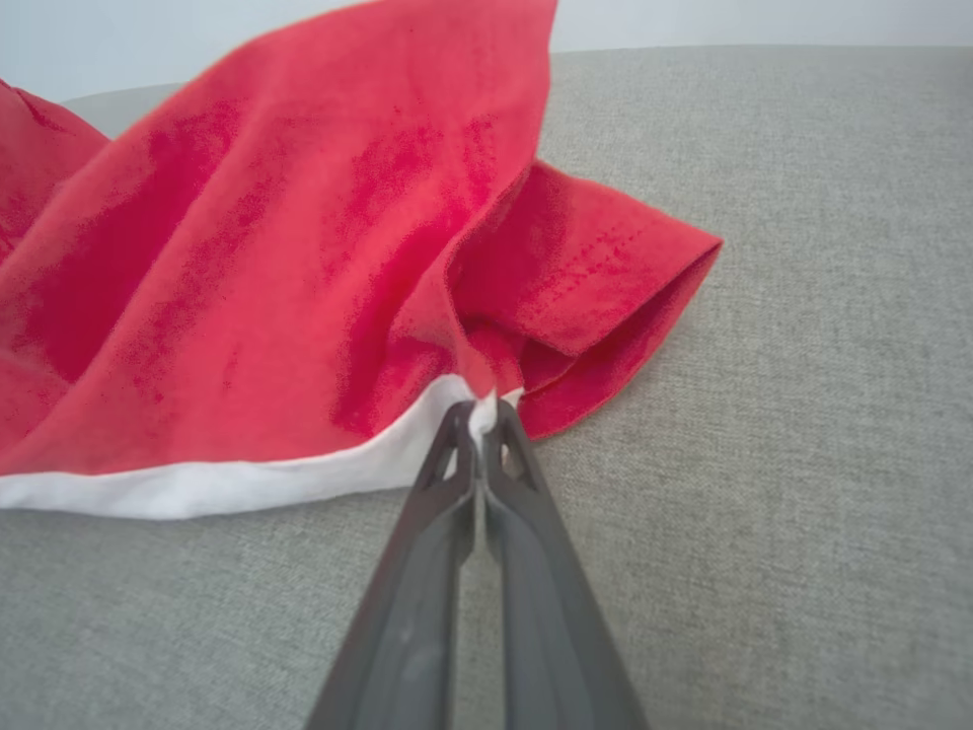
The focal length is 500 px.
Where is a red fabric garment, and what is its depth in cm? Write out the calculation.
Pixel: (194, 292)
Endpoints: (260, 37), (297, 500)
Span in the image = √((297 - 260)² + (500 - 37)²) = 464 px
True span ≈ 10.7 cm
Depth = focal length · true span / span in the image = 500 · 10.7 / 464 = 11.5 cm
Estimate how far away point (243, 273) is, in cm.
11.7
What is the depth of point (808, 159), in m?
0.186
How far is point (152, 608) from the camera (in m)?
0.123
